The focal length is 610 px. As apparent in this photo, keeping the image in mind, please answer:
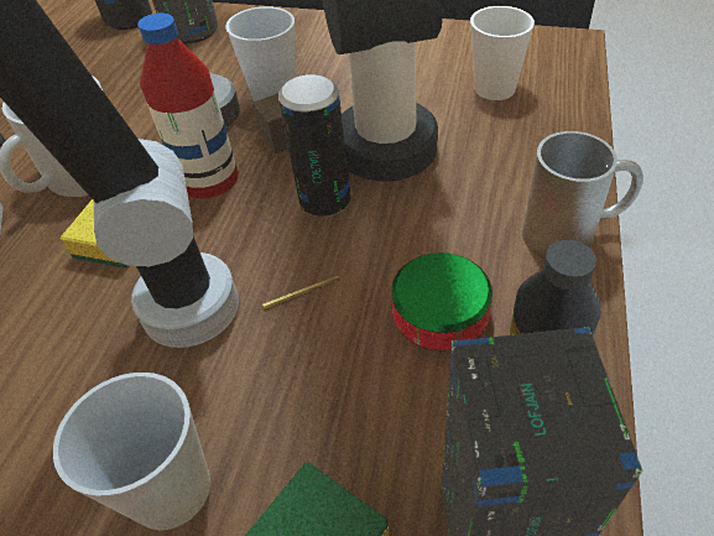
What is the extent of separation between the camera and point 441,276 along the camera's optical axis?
51.6cm

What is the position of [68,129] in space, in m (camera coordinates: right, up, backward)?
(-0.170, 0.082, -0.377)

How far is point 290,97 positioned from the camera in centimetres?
53.0

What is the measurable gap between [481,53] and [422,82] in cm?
10.0

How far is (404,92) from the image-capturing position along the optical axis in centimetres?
59.7

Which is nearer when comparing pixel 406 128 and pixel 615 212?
pixel 615 212

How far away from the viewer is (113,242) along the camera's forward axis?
1.424 ft

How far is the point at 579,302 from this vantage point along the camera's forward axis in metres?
0.374

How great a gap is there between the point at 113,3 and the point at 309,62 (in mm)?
291

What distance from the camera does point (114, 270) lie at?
0.597 m

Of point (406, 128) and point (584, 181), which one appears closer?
point (584, 181)

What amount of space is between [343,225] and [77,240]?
244mm

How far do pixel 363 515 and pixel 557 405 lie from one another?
189 millimetres

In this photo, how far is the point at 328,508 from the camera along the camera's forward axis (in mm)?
407

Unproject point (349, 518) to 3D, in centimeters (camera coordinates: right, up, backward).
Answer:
(-0.4, -16.2, -40.2)

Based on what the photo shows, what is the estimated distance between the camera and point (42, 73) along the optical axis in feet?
1.153
